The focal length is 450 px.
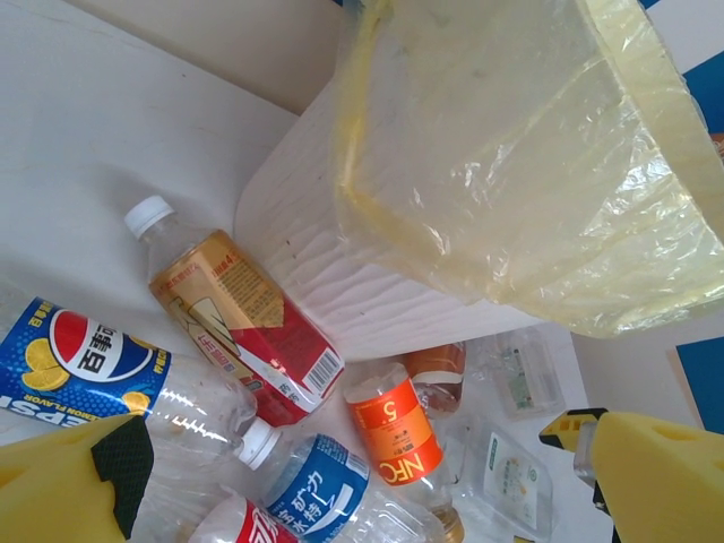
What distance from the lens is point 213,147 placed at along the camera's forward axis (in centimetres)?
39.9

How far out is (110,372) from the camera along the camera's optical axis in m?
0.231

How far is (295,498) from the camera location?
11.30 inches

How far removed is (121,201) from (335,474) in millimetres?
248

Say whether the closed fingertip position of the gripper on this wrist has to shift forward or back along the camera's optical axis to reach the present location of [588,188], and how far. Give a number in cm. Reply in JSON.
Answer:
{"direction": "forward", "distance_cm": 7.6}

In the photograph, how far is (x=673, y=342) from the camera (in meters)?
0.690

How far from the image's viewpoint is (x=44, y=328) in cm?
22.0

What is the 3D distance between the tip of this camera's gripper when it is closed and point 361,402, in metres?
0.277

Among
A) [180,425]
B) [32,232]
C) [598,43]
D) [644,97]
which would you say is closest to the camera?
[598,43]

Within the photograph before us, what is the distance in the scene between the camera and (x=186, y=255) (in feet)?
0.927

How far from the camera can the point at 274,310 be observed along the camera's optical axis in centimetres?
30.5

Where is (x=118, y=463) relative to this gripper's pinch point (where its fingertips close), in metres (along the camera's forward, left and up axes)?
(-0.010, 0.048, -0.002)

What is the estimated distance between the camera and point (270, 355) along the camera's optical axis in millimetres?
294

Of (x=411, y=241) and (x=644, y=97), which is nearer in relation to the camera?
(x=411, y=241)

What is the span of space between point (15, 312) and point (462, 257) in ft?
0.712

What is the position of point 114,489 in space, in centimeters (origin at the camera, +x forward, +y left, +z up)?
(8.2, 4.6, -4.1)

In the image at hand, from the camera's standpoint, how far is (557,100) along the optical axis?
0.165 m

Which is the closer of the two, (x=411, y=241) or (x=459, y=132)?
(x=459, y=132)

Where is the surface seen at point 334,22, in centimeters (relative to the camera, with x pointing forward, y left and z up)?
(39.7, 2.6, 22.4)

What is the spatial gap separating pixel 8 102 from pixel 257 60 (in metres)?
0.208

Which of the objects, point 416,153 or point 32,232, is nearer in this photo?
point 416,153

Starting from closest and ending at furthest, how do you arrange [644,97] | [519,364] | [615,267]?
[615,267], [644,97], [519,364]

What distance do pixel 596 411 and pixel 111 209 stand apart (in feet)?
1.415

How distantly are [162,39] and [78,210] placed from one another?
19.0 cm

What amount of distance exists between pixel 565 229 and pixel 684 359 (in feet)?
2.173

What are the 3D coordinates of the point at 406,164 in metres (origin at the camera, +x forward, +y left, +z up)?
(0.215, -0.021, 0.051)

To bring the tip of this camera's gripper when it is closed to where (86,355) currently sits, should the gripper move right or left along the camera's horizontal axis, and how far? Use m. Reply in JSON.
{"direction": "left", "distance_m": 0.144}
